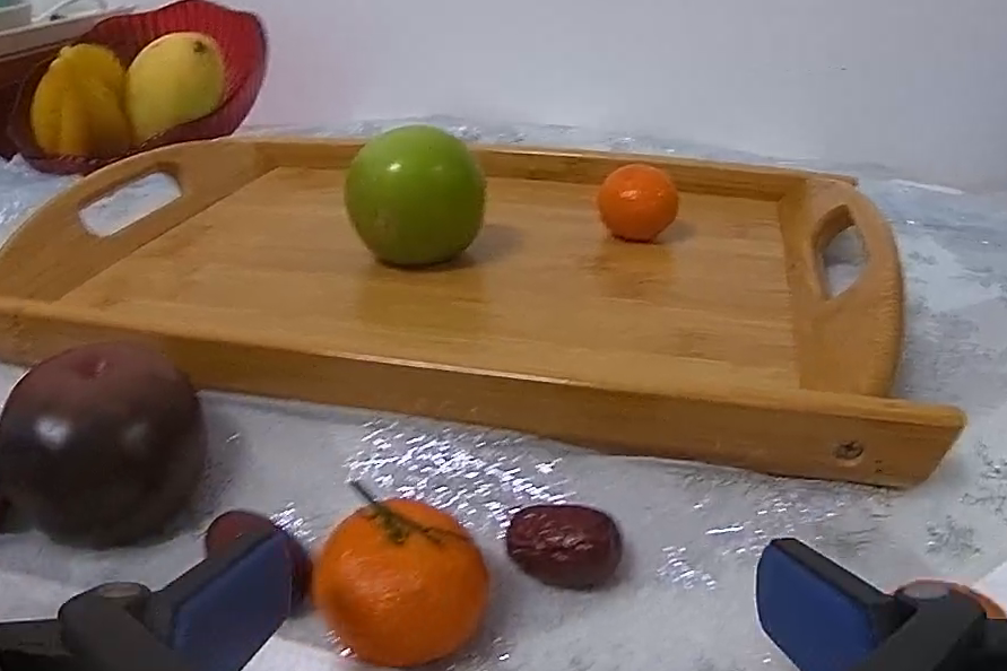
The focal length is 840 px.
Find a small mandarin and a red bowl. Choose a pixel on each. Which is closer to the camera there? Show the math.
Small mandarin: at (639, 201), depth ≈ 36.3 cm
Red bowl: at (241, 55), depth ≈ 60.4 cm
Comparison: 36.3 < 60.4
Answer: small mandarin
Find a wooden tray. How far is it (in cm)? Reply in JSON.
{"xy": [650, 342], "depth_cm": 28.9}
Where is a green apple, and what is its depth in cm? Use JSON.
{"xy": [415, 195], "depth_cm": 32.6}
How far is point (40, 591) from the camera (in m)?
0.188
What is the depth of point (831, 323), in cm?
27.4
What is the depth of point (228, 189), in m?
0.452
